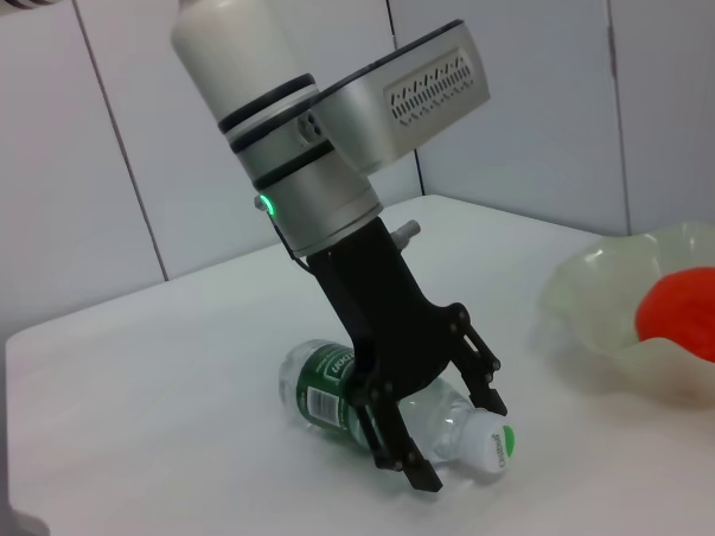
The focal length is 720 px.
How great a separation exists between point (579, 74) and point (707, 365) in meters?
0.406

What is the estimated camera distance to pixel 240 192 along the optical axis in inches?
37.65

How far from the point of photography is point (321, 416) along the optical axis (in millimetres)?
481

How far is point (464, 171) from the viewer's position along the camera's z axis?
97.6 cm

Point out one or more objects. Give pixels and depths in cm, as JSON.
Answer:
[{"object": "bottle", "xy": [331, 387], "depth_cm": 47.2}, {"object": "orange", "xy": [687, 307], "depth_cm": 46.4}]

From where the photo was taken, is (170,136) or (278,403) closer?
(278,403)

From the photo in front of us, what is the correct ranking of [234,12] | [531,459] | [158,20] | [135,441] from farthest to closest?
[158,20]
[135,441]
[531,459]
[234,12]

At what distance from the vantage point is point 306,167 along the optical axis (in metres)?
0.364

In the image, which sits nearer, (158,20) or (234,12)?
(234,12)

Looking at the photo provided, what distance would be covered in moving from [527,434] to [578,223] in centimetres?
40.3

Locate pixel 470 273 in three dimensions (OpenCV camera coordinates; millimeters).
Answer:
(117, 6, 744)

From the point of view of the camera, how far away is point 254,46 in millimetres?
352

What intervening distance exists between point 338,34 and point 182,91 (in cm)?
22.8

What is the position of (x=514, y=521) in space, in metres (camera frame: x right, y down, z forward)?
(0.086, 0.138, 0.396)

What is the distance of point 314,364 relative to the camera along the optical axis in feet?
1.622

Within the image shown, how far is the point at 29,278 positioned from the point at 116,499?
0.451 m

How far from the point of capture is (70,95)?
2.730 ft

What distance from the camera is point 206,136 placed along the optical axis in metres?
0.917
